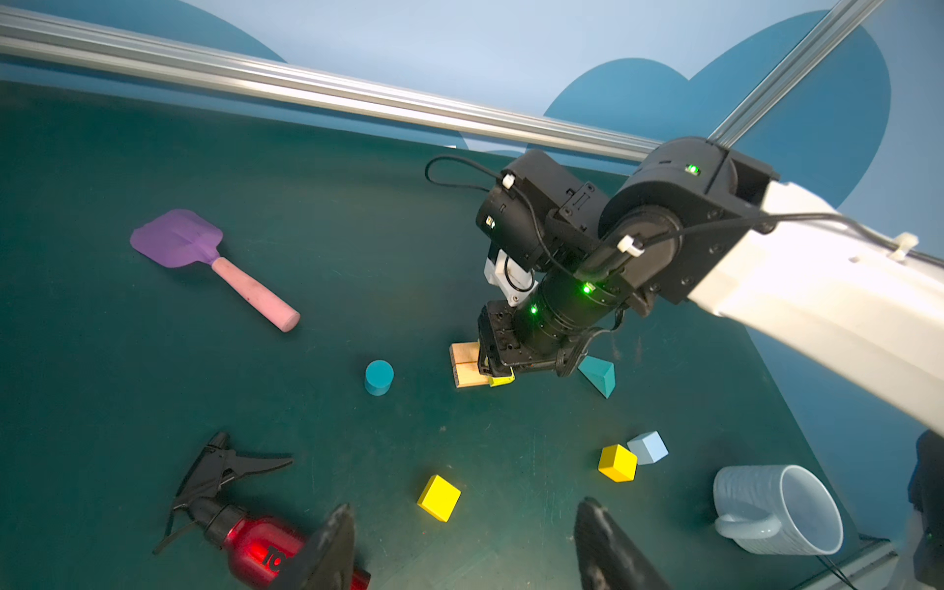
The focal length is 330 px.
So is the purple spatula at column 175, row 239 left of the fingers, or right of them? Left
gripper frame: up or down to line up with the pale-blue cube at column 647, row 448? Down
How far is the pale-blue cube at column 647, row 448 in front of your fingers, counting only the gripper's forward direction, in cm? Around 25.3 centimetres
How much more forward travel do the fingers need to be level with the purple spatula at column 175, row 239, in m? Around 0.309 metres
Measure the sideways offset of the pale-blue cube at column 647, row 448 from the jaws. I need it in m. 0.240 metres to the right
